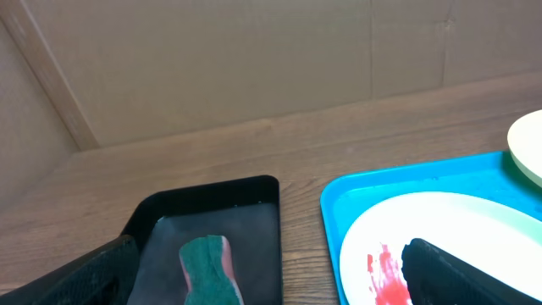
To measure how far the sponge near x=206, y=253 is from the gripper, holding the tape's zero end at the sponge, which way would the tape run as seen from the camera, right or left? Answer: right
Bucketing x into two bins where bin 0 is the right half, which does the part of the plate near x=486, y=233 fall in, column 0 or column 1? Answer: column 0
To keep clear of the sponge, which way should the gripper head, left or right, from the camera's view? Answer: right
